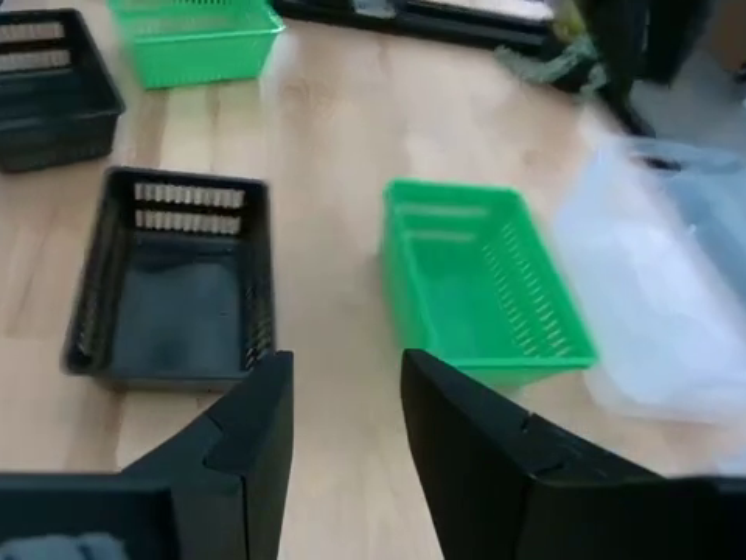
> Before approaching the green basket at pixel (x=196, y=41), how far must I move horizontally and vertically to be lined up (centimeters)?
10.3 centimeters left and 9.9 centimeters up
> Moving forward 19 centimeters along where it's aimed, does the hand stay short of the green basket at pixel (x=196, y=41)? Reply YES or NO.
YES
